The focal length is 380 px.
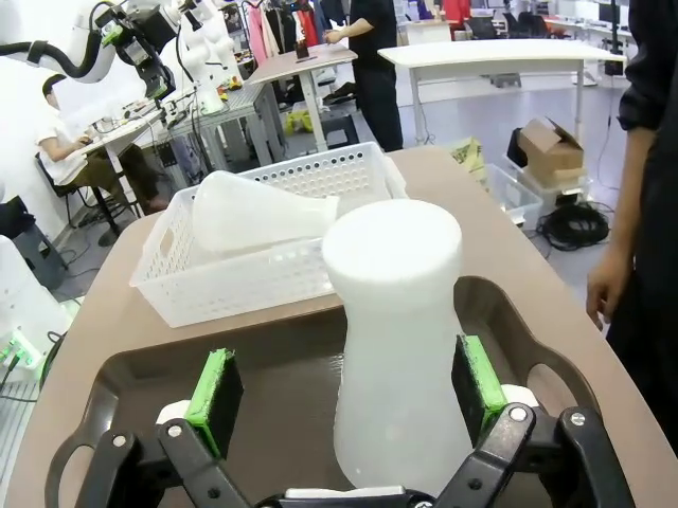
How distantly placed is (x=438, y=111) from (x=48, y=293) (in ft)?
11.01

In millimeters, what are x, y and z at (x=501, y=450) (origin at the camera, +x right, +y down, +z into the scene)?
(37, 43, 75)

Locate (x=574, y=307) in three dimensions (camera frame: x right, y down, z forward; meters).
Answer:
(0.212, 0.040, 0.301)

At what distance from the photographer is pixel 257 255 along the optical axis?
335mm

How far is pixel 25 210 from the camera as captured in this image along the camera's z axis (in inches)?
79.29

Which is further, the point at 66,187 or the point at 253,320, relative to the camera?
the point at 66,187

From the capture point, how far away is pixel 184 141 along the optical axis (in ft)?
6.71

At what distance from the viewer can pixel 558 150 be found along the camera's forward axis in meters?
1.60

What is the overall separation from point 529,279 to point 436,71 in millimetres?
1207

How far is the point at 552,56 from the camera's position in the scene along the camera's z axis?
1.28 m

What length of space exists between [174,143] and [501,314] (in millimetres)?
2170

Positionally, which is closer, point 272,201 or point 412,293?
point 412,293

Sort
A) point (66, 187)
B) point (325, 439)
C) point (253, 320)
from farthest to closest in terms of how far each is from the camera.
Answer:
point (66, 187), point (253, 320), point (325, 439)

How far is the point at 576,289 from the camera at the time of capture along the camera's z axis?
54.16 inches

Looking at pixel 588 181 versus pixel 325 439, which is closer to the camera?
pixel 325 439

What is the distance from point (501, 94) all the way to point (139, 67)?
3.92 metres

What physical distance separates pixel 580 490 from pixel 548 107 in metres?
3.77

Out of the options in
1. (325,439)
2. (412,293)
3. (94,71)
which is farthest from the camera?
(94,71)

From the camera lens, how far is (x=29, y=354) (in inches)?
22.57

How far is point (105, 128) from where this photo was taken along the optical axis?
192.2 centimetres

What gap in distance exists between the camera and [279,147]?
273.2cm

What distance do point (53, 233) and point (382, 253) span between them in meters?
3.53

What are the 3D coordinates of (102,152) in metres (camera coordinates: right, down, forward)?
(-1.501, -0.696, 2.029)
